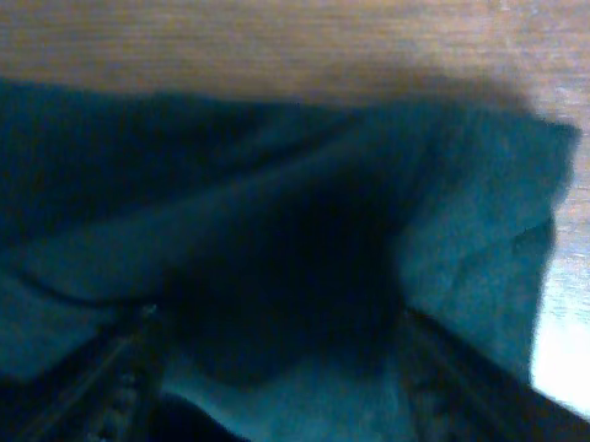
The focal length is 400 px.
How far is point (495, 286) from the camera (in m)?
0.099
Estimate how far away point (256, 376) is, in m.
0.108
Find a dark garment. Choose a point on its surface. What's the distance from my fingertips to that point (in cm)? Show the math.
Where the fingertips would meet: pixel (275, 365), depth ≈ 9.5 cm
Dark garment: pixel (320, 216), depth ≈ 10.0 cm
Ahead = object depth − fingertip depth = 10.0 − 9.5 = 0.5 cm
Right of the fingertips ≈ 1.1 cm
Down from the fingertips ≈ -3.6 cm
Distance = √(ahead² + right² + down²) = √(0.5² + 1.1² + (-3.6)²) = 3.8 cm
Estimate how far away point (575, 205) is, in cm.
9.7
